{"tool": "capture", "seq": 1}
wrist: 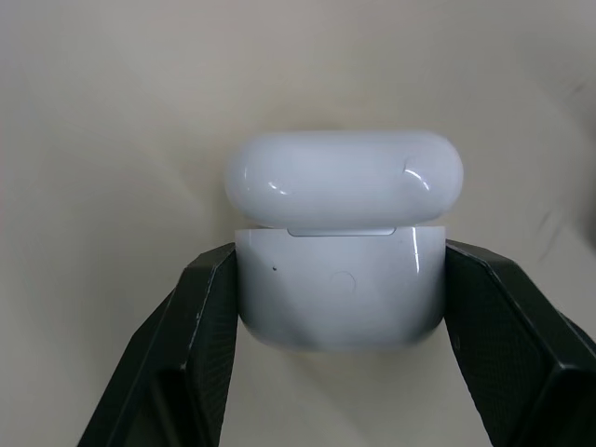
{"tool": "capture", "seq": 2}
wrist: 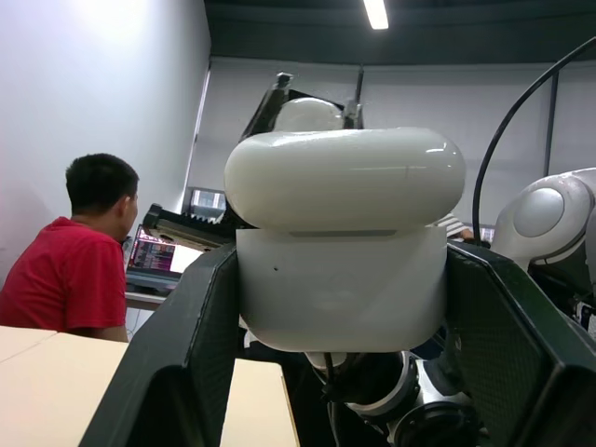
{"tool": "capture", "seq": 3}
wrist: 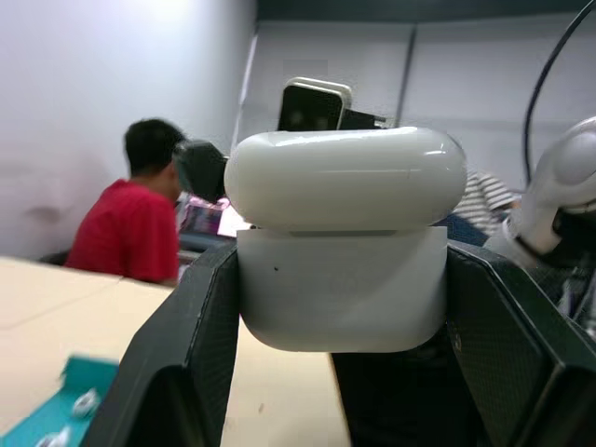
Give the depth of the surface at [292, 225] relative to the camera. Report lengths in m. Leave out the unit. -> 0.083
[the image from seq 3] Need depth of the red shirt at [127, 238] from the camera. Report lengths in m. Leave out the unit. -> 0.961
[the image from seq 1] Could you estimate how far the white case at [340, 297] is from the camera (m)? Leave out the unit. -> 0.081
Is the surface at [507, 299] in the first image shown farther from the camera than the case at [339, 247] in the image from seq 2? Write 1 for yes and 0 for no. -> 0
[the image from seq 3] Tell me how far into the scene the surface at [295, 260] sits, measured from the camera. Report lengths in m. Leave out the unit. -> 0.087
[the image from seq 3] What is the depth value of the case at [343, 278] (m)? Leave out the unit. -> 0.086
